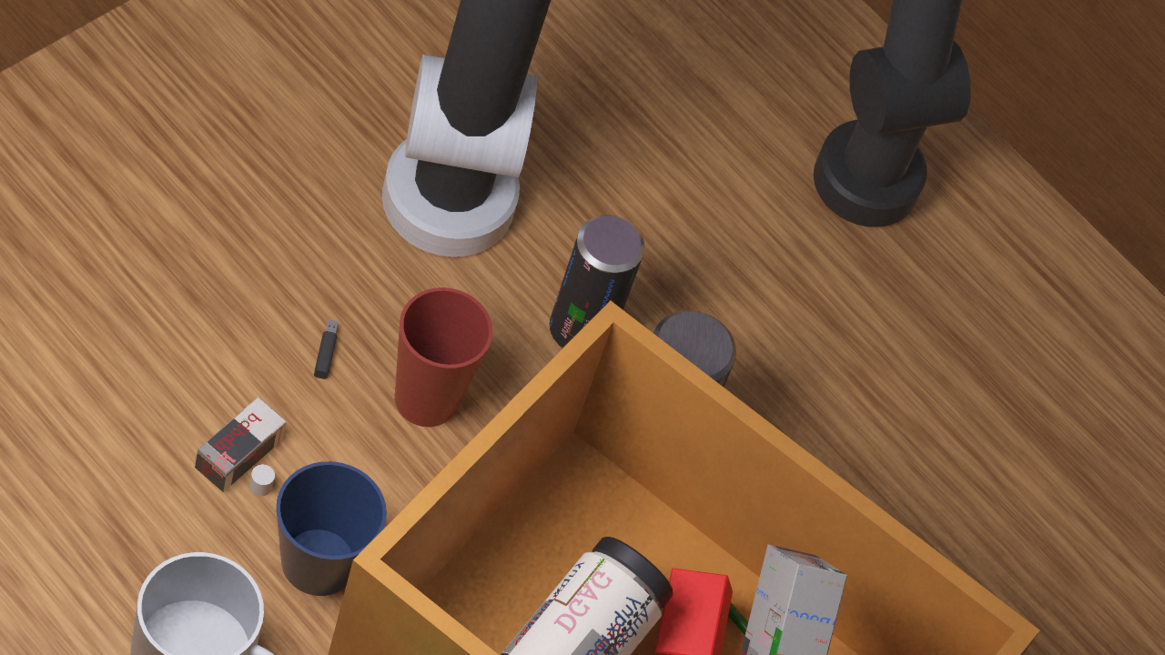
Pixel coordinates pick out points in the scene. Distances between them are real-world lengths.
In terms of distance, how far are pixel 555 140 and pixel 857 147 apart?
0.825 ft

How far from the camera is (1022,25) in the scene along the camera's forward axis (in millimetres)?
3701

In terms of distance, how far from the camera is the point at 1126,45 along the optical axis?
3714 millimetres

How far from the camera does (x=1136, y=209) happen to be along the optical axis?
3.592 meters

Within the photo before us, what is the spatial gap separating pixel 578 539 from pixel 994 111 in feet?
4.241

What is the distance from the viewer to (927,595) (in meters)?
2.370

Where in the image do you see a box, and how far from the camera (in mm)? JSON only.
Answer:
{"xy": [240, 444], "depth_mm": 2451}

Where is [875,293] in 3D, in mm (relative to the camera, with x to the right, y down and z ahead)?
(242, -28, 2669)

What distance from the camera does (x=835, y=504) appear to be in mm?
2371

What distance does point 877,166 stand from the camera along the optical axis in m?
2.658

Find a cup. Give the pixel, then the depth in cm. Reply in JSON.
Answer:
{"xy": [439, 353], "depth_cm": 252.4}

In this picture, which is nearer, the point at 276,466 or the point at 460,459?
the point at 460,459

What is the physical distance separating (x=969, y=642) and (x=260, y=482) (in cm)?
54.7

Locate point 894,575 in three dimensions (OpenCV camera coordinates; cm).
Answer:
(23.0, 18.3, 238.1)

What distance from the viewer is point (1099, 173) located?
11.842 ft

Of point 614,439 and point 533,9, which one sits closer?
point 533,9

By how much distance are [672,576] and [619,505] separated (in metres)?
0.097

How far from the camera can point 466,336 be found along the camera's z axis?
2.493m
